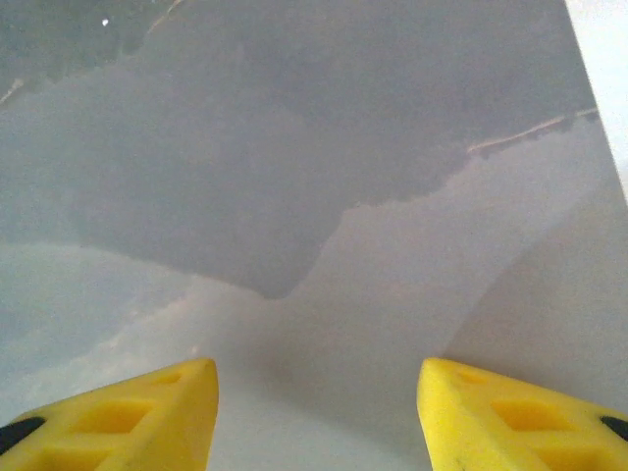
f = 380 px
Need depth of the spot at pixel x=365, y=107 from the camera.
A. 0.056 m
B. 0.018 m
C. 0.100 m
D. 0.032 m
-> C. 0.100 m
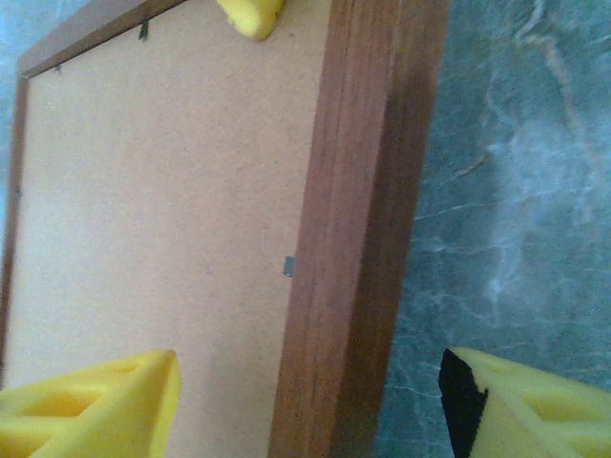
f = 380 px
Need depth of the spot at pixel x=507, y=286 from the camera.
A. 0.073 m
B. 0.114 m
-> B. 0.114 m
